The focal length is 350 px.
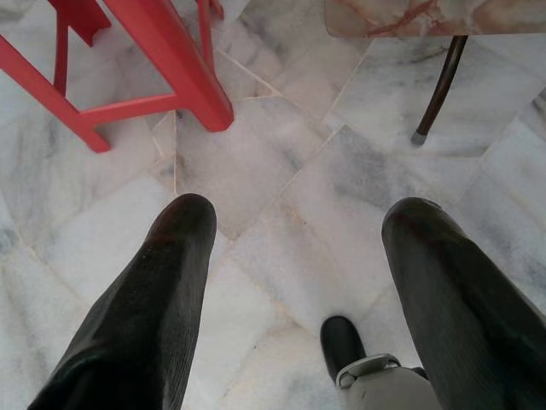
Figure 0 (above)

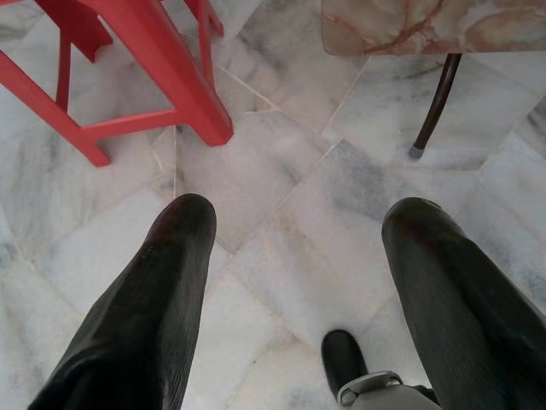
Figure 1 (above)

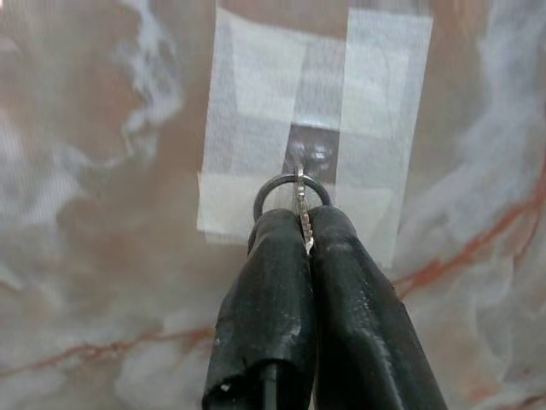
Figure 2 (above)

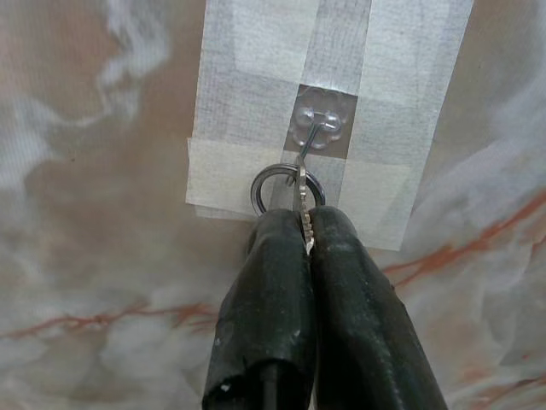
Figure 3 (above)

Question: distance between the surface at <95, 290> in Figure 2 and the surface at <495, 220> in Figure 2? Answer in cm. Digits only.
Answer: 20.1

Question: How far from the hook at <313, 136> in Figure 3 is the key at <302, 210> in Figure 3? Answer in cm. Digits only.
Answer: 3.3

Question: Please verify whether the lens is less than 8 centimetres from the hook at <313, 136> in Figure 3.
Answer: no

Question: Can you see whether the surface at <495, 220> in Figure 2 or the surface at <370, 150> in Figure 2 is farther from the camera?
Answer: surface at <495, 220> in Figure 2

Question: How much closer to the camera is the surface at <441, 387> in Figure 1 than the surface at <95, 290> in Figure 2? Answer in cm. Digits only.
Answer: 9.2

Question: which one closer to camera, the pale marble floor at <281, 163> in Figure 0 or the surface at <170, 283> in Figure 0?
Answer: surface at <170, 283> in Figure 0

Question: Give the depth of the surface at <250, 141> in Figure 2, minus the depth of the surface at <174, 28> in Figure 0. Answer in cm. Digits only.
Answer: -37.5

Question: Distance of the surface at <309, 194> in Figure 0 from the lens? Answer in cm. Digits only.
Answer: 69.1

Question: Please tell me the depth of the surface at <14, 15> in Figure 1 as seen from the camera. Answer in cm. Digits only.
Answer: 95.9

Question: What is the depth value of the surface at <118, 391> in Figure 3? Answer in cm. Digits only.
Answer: 19.5

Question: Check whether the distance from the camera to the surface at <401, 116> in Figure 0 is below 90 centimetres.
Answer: yes

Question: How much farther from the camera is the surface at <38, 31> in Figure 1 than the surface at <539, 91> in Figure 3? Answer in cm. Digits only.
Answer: 80.7

